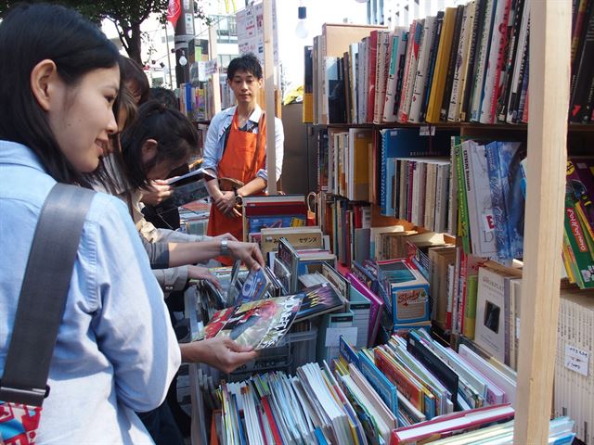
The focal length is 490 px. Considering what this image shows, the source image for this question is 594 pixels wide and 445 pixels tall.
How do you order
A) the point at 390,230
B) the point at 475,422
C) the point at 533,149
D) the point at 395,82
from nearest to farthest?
the point at 533,149 < the point at 475,422 < the point at 395,82 < the point at 390,230

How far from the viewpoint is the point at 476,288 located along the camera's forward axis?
1866 mm

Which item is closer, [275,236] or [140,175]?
[140,175]

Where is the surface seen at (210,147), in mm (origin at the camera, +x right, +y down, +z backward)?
(-625, -538, -3543)

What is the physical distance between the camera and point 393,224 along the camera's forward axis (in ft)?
9.86

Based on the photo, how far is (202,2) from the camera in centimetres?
1292

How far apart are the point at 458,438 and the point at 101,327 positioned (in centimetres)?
84

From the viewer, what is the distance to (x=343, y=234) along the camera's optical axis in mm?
3150

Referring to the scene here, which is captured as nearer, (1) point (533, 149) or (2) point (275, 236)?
(1) point (533, 149)

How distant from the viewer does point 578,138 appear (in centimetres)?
165

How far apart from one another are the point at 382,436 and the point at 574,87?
1.02 meters

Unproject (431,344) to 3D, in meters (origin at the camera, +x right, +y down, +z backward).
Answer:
(0.42, 0.38, -1.53)

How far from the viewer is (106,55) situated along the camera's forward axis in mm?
801

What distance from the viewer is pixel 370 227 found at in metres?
2.94

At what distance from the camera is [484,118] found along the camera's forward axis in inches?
64.7

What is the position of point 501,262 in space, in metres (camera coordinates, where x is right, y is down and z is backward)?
(0.70, 0.14, -1.68)

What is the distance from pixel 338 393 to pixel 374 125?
68.5 inches

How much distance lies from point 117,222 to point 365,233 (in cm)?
230

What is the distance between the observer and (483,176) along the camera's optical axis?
1642 millimetres

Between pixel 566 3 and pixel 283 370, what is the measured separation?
1315mm

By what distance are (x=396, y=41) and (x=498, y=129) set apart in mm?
732

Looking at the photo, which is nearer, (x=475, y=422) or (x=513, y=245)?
(x=475, y=422)

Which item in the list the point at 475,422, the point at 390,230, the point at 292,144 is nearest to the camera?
the point at 475,422
